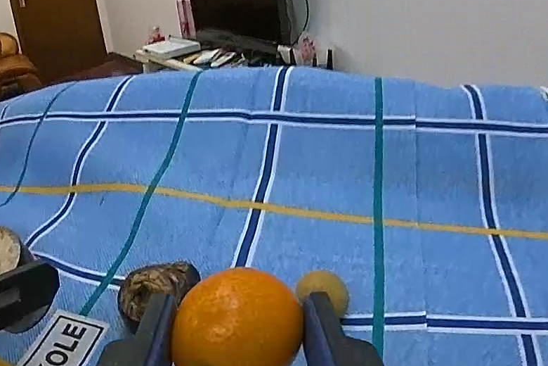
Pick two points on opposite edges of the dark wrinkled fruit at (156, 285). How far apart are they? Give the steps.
Real size ≈ 4.4 cm
Edge pixels: (118, 308), (193, 264)
Apparent size = √((193 − 118)² + (308 − 264)²) = 87 px
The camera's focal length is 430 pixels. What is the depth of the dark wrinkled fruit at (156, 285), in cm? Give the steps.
Distance = focal length × real size / apparent size = 430 × 4.4 / 87 = 21.7 cm
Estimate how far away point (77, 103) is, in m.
0.393
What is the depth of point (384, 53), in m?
1.427
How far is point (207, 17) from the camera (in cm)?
208.8
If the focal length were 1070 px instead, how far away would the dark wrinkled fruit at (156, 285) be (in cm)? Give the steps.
Distance = focal length × real size / apparent size = 1070 × 4.4 / 87 = 54.1 cm
